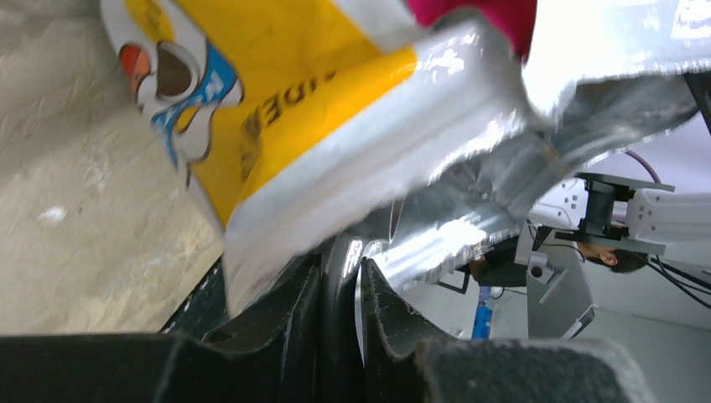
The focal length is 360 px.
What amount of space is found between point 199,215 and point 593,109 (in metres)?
0.252

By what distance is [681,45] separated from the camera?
10.5 cm

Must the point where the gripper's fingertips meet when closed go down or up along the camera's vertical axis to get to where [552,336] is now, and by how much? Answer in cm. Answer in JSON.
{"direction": "down", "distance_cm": 21.5}

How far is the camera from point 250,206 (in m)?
0.103

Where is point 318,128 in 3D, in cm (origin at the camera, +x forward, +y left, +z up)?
(9.8, 1.2, 2.1)

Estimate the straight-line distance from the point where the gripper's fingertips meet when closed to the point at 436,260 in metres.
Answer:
0.046

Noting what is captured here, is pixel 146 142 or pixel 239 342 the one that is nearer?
pixel 239 342

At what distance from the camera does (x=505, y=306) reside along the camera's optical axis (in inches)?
122.35

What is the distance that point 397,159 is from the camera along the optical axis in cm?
10.0

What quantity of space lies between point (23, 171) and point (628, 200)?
57.3 cm

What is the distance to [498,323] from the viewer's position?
299.3 centimetres

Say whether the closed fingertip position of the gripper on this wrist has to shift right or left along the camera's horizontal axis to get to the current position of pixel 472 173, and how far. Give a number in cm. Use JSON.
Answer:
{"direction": "right", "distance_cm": 6.3}

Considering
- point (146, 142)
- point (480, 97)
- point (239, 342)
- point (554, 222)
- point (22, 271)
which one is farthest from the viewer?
point (554, 222)

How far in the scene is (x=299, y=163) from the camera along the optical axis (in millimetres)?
100

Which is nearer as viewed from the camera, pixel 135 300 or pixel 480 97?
pixel 480 97

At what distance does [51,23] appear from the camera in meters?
0.165

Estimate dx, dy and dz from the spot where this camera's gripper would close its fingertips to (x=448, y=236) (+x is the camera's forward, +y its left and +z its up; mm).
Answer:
(21, -49, 9)

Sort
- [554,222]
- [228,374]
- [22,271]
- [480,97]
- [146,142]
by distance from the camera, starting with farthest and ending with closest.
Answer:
[554,222] > [146,142] > [22,271] > [480,97] > [228,374]

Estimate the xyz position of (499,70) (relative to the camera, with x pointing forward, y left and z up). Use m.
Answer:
(0.099, -0.038, 0.037)

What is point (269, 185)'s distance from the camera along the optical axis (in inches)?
4.00

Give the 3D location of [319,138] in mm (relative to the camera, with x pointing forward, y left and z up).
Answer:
(99, 11, 18)

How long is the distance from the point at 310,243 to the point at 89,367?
2.91 inches

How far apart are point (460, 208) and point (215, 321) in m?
0.224

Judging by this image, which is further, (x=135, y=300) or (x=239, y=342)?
(x=135, y=300)

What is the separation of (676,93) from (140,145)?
0.273 metres

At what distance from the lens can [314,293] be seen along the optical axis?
4.10 inches

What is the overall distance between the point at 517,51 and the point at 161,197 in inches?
8.72
